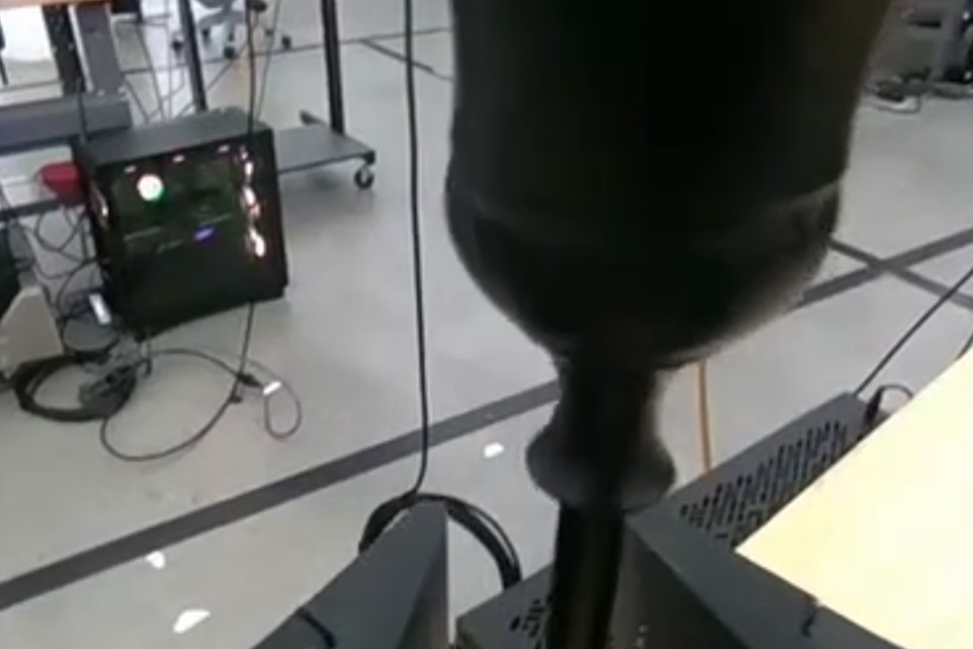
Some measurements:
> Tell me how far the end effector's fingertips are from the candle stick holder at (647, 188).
~6.5 cm
